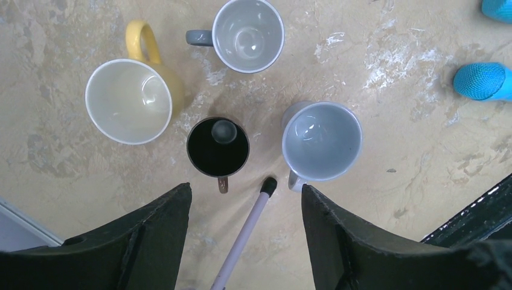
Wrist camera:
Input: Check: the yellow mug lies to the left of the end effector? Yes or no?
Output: Yes
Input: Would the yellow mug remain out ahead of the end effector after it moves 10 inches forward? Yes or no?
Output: No
